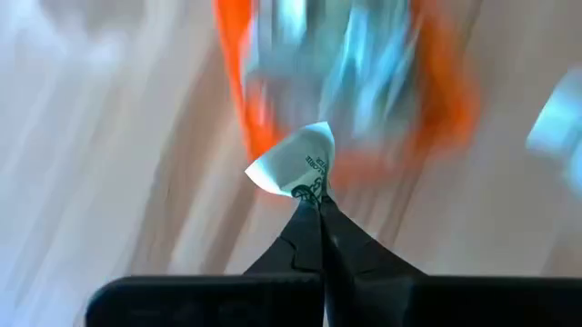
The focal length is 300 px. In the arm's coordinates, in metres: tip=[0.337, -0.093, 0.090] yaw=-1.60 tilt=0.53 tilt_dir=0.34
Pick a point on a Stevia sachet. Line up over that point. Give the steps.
Stevia sachet: at (300, 163)
Where the gripper would land: (337, 213)
Gap right in the image ≈ -0.008 m
Gap up in the image ≈ 0.021 m
Image right, in the arm's axes = (cos(yaw), sin(yaw)) = (cos(-1.60), sin(-1.60)) = (-0.029, -1.000)
Image up, in the arm's axes = (-sin(yaw), cos(yaw)) = (1.000, -0.029)
Move = gap right × image right + gap up × image up = -0.008 × (-0.029, -1.000) + 0.021 × (1.000, -0.029) = (0.021, 0.007) m
Target = tip + move = (0.337, -0.093) + (0.021, 0.007) = (0.358, -0.086) m
Distance to move = √(0.021² + 0.007²) = 0.022 m
Already lined up (within 0.02 m)? 0.022 ≥ 0.02, so no
